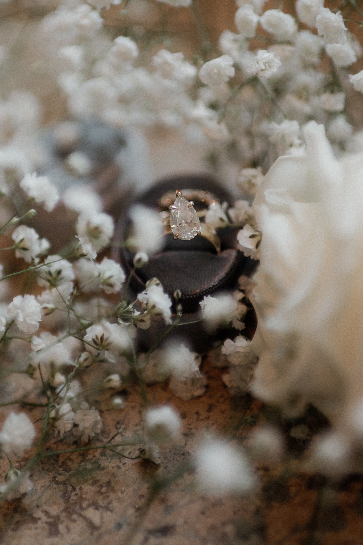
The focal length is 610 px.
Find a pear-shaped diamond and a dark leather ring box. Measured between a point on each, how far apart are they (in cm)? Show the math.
Pear-shaped diamond: at (183, 219), depth ≈ 14.6 cm
Dark leather ring box: at (186, 266), depth ≈ 14.9 cm
Offset across the image ≈ 1.1 cm
Depth offset = 14.9 - 14.6 = 0.3 cm
Distance = sqrt(offset across the image^2 + depth offset^2) = sqrt(1.1^2 + 0.3^2) = 1.1 cm
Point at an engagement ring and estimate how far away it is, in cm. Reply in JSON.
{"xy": [188, 215], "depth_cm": 14.5}
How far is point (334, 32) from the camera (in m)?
0.131
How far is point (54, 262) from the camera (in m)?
0.136
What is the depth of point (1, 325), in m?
0.130
